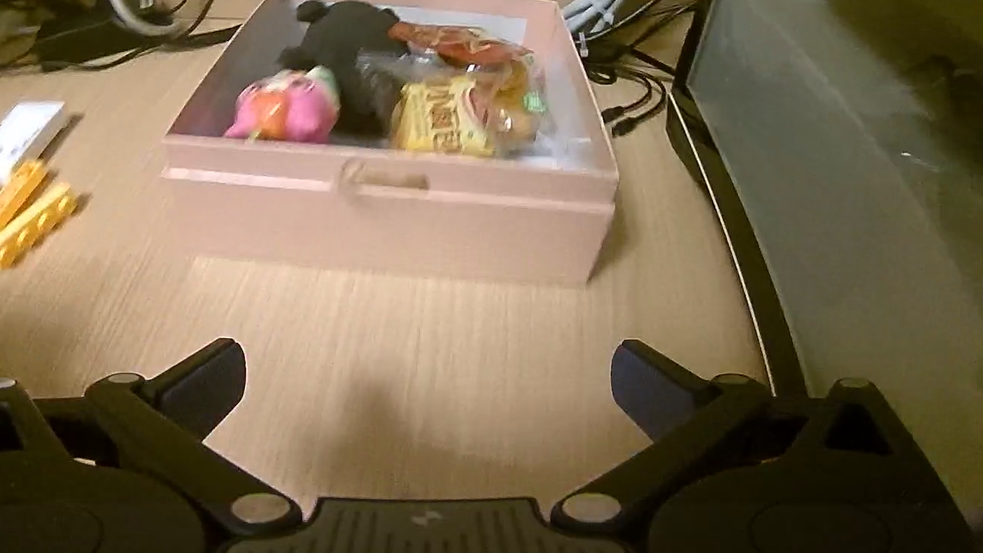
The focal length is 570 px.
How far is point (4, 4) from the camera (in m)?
0.447
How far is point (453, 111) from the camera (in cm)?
27.1
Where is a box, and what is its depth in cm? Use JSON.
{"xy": [533, 217], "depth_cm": 24.0}
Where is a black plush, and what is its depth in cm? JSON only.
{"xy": [345, 30], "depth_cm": 31.1}
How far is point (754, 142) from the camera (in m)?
0.258
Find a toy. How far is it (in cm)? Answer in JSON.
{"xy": [291, 105], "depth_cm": 24.6}
